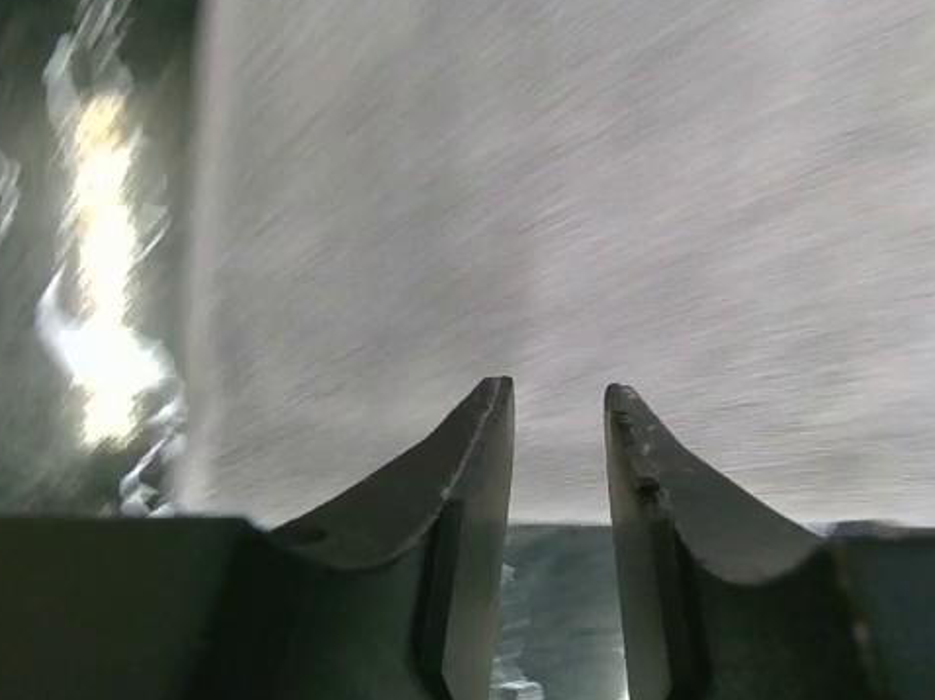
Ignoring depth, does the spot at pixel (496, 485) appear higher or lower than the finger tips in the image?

The spot at pixel (496, 485) is lower in the image.

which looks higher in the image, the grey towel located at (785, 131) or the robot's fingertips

The grey towel located at (785, 131) is higher in the image.

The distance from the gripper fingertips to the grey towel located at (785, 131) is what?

The gap from the gripper tips to the grey towel located at (785, 131) is around 0.112 meters.

